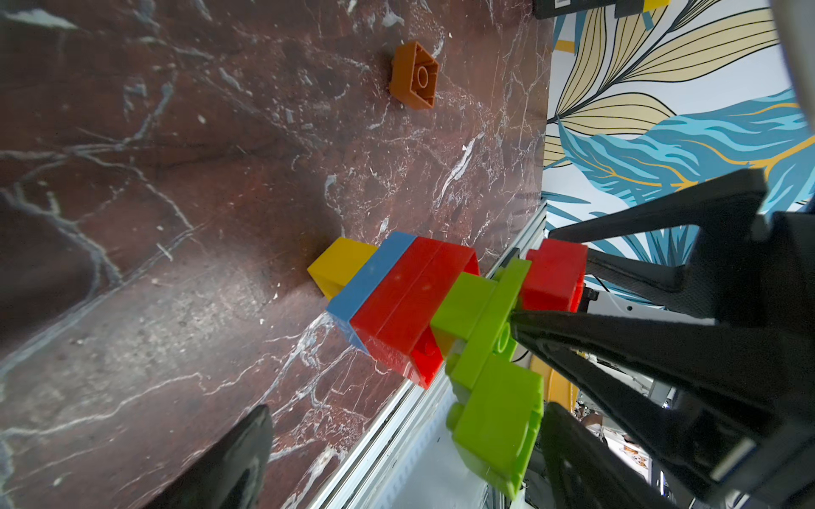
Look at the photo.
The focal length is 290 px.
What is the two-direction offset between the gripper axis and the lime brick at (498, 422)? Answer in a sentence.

You'd go 0.030 metres to the right and 0.001 metres down.

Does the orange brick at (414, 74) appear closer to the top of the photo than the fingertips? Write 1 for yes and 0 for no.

1.

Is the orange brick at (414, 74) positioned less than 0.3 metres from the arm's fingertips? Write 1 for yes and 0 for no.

1

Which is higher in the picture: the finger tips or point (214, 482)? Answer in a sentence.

The finger tips are higher in the picture.

